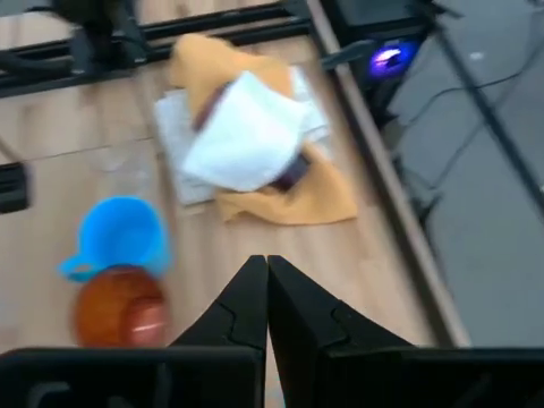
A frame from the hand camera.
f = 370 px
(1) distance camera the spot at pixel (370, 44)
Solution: 25.1 inches
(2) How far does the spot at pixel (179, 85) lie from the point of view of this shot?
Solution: 23.8 inches
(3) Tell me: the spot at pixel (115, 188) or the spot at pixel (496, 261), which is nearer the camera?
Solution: the spot at pixel (115, 188)
